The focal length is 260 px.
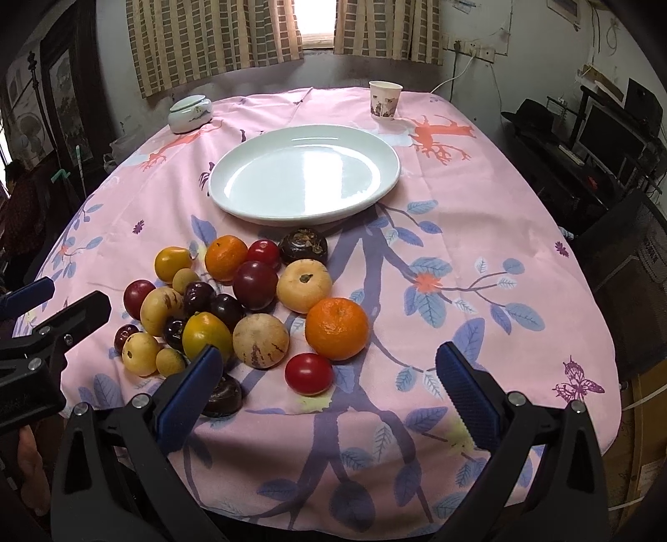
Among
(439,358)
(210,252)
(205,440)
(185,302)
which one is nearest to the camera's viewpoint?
(439,358)

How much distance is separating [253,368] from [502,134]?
154.5 cm

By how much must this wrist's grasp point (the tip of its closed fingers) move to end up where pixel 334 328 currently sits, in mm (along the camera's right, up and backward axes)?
(2, -1, -39)

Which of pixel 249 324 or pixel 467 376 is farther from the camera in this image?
pixel 249 324

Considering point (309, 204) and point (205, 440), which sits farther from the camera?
point (309, 204)

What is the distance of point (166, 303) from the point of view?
180mm

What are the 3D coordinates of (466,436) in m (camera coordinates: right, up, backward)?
(0.091, -0.110, -0.128)

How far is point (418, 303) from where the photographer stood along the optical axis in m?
0.212

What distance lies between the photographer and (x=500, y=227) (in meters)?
0.258

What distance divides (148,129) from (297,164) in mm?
1515

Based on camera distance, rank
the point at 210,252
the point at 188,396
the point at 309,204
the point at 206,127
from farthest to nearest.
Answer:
the point at 206,127 → the point at 309,204 → the point at 210,252 → the point at 188,396

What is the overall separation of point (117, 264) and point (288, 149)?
31.6cm

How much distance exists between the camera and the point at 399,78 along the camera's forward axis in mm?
925

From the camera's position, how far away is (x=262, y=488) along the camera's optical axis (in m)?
0.116

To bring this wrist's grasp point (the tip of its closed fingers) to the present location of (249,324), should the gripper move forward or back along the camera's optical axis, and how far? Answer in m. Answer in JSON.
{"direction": "forward", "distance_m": 0.043}

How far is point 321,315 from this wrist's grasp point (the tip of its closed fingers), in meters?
0.047

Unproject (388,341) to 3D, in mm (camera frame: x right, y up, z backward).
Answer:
(46, -55, -195)

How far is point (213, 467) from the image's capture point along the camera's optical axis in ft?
0.394

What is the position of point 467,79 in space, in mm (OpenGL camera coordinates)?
(665, 936, -845)

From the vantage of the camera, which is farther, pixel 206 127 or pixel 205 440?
pixel 206 127

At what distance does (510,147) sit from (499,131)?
0.431ft

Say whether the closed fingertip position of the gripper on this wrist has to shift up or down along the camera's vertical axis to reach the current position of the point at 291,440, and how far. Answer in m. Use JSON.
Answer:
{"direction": "down", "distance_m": 0.064}

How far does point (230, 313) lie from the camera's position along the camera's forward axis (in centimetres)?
19.0

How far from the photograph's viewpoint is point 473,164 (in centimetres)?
34.5

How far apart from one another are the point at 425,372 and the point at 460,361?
0.098 metres

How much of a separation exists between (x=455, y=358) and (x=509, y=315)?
15.2 cm

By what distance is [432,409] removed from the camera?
0.141 metres
